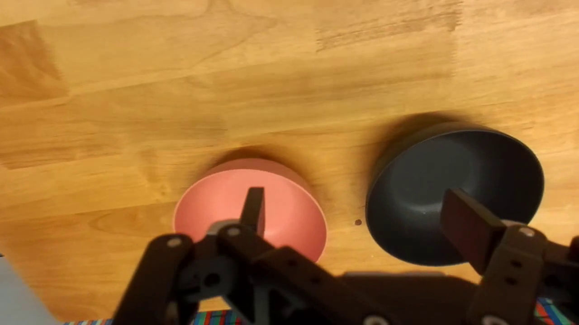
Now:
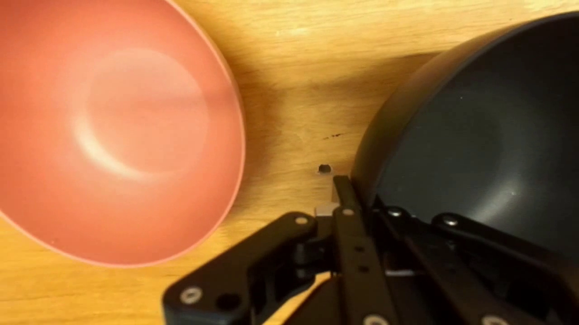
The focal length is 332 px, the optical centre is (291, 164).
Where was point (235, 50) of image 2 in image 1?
[308, 169]
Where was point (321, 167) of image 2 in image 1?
[356, 221]
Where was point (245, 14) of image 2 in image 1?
[314, 153]
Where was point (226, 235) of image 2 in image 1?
hidden
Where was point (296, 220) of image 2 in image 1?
on the gripper
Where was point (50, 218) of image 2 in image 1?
hidden
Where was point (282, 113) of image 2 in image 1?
[333, 198]
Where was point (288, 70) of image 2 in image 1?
[338, 177]
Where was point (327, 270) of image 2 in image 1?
on the gripper
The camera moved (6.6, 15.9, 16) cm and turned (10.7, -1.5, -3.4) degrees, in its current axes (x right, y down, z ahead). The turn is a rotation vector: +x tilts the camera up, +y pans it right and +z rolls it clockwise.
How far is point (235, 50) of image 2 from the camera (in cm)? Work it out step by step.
In image 1: (308, 169)
Lens distortion: small
Corrected for the turn = (308, 169) rotated by (-10.7, 1.5, 3.4) degrees = (315, 233)
Shift in y = 233 - 50 = 183 px
Pixels from centre = 233 - 164 = 69 px
Depth = (focal length * move down - pixels from centre * move ahead) / shift = (332 * 15.9 - 69 * 16) / 183 = (5278.8 - 1104) / 183 = 4174.8 / 183 = 22.8 cm
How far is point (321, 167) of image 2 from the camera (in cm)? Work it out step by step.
In image 1: (356, 221)
Lens distortion: small
Corrected for the turn = (356, 221) rotated by (-10.7, 1.5, 3.4) degrees = (363, 293)
Shift in y = 293 - 167 = 126 px
Pixels from centre = 293 - 164 = 129 px
Depth = (focal length * move down - pixels from centre * move ahead) / shift = (332 * 15.9 - 129 * 16) / 126 = (5278.8 - 2064) / 126 = 3214.8 / 126 = 25.5 cm
